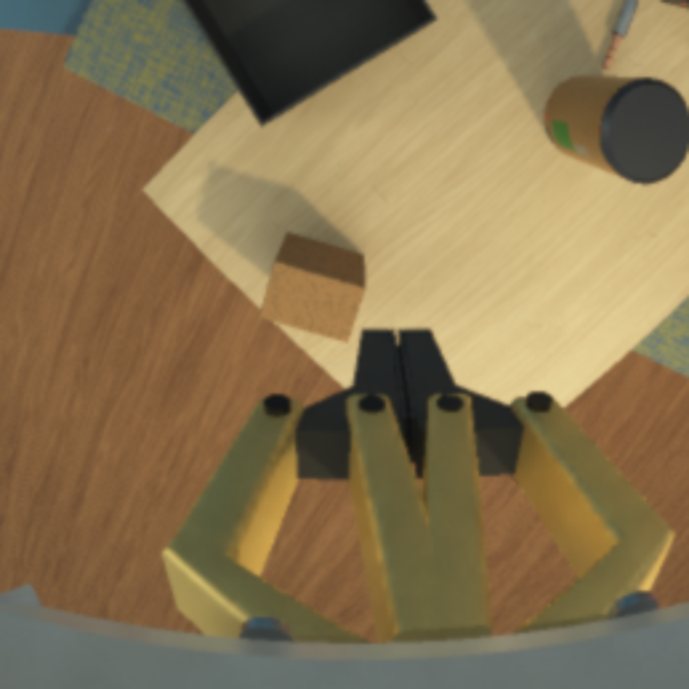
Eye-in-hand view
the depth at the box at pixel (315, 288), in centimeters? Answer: Around 40.3 cm.
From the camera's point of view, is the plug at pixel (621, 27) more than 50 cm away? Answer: No.
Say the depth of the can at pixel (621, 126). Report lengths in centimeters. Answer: Around 31.1 cm.
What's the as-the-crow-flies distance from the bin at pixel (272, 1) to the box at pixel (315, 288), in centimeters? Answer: Around 21.4 cm.
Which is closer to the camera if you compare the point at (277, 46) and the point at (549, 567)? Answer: The point at (277, 46).
